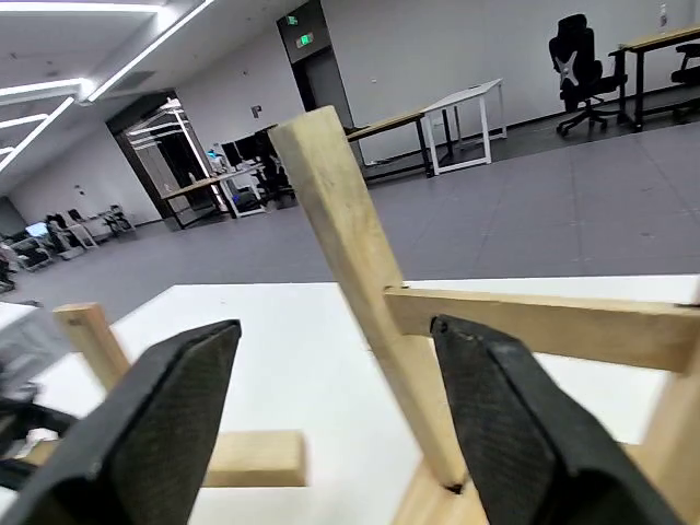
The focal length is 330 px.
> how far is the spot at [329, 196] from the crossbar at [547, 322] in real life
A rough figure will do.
About 10 cm.
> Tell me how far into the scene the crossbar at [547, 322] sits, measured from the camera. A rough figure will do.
Somewhere near 12 cm.
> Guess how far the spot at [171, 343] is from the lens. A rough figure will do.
The camera is 7 cm from the spot at [171, 343].
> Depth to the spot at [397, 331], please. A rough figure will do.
About 17 cm from the camera.
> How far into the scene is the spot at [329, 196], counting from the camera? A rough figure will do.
Depth: 15 cm.
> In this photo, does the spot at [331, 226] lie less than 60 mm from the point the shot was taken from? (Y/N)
N
